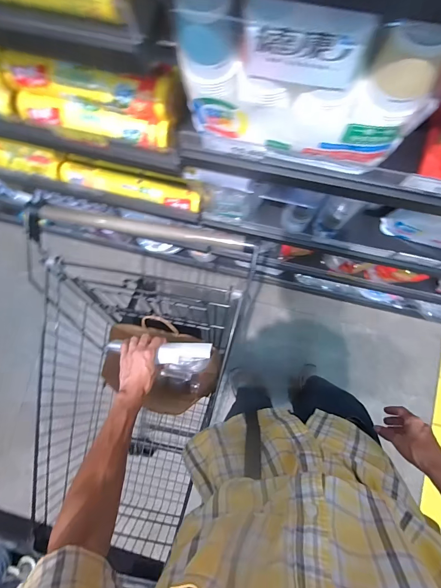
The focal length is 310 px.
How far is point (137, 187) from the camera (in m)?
0.730
